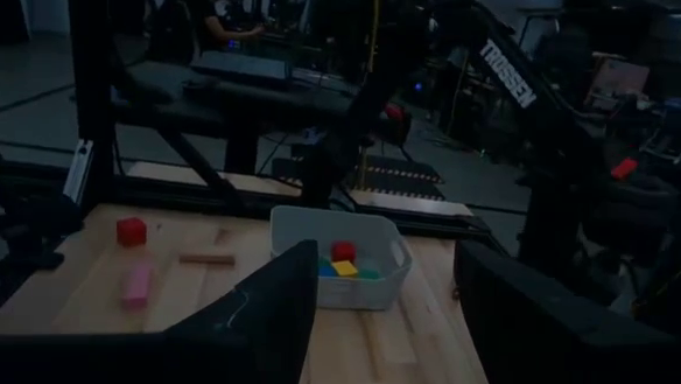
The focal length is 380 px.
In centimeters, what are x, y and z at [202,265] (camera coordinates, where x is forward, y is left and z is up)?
(54.4, 19.6, -10.5)

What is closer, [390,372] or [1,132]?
[390,372]

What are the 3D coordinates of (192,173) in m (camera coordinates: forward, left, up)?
(0.777, 0.299, 0.038)

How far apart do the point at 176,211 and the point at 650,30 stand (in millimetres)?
5758

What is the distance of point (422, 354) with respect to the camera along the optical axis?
47.3cm

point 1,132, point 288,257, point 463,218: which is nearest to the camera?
point 288,257

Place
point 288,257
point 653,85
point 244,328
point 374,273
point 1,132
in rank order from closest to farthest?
point 244,328 → point 288,257 → point 374,273 → point 1,132 → point 653,85

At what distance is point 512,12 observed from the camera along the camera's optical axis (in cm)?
486.0

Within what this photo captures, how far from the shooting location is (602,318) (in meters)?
0.062

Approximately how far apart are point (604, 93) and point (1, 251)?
544.5 cm

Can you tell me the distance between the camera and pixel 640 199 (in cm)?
36.0

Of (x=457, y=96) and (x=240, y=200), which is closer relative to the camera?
(x=240, y=200)

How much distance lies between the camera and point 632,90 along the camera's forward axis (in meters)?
4.328

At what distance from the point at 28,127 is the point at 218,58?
2.505 m

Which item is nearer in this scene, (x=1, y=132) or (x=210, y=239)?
(x=210, y=239)

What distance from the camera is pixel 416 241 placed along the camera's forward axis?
0.738 metres

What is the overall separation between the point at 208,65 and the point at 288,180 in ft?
1.397

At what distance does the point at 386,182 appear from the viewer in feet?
10.396

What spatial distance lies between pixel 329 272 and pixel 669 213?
398 millimetres

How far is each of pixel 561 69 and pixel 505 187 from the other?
1.855 meters

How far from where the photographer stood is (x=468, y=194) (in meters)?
3.362

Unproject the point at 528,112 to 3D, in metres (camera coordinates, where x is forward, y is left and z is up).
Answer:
(0.413, -0.210, 0.088)

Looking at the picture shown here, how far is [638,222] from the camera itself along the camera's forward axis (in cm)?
35.5
